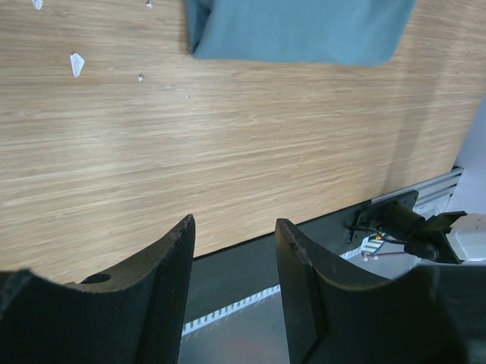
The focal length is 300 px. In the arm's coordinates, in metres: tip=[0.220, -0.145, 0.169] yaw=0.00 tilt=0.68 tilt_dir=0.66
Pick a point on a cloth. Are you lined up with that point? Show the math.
Cloth: pixel (342, 32)
Where the gripper would land if lowered vertically: (143, 135)
Offset right in the image ≈ 0.224 m
Offset up in the image ≈ 0.083 m
Image right, in the arm's axes = (cos(yaw), sin(yaw)) = (cos(0.00), sin(0.00)) = (1.000, 0.000)
Image up, in the arm's axes = (-sin(yaw), cos(yaw)) = (0.000, 1.000)
Move = offset right × image right + offset up × image up = 0.224 × (1.000, 0.000) + 0.083 × (0.000, 1.000) = (0.224, 0.083) m
New position = tip + move = (0.220, -0.145) + (0.224, 0.083) = (0.444, -0.062) m
Length of the move = √(0.224² + 0.083²) = 0.239 m
Lined up (within 0.02 m)? 0.239 ≥ 0.02, so no
